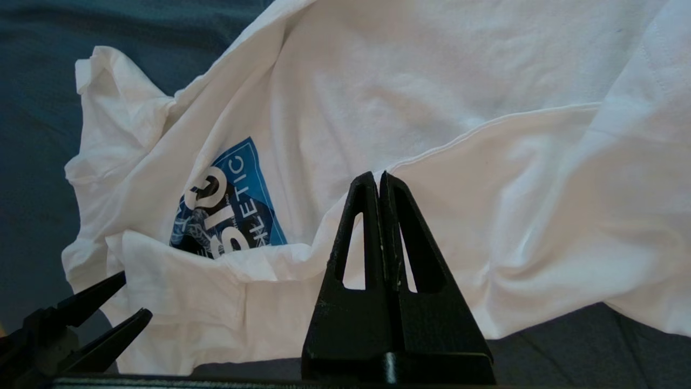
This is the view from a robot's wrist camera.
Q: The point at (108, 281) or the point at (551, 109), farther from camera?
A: The point at (108, 281)
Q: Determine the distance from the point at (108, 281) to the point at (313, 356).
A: 14.6 inches
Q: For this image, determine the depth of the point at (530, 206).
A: 7.8 inches
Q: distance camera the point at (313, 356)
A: 2.7 inches
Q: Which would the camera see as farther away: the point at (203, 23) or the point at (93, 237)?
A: The point at (93, 237)
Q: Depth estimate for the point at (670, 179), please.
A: 6.4 inches
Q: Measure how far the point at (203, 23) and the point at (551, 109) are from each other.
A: 11.8 inches
